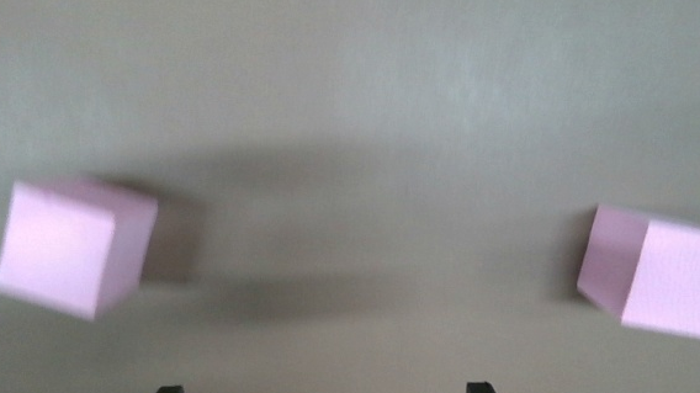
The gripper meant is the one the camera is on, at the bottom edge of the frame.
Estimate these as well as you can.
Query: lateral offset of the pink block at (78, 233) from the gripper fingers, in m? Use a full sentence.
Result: To be in line with the pink block at (78, 233), the fingertips should slide 0.147 m left.
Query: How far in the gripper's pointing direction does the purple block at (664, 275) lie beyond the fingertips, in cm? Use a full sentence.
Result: The forward offset of the purple block at (664, 275) from the gripper's fingertips along the tool axis is 10.1 cm.
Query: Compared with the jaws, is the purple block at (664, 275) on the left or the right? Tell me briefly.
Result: The purple block at (664, 275) lies to the gripper's right.
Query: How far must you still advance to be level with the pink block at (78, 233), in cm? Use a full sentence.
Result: The pink block at (78, 233) lies ahead of the gripper tips, along the gripper axis, by 11.1 cm.
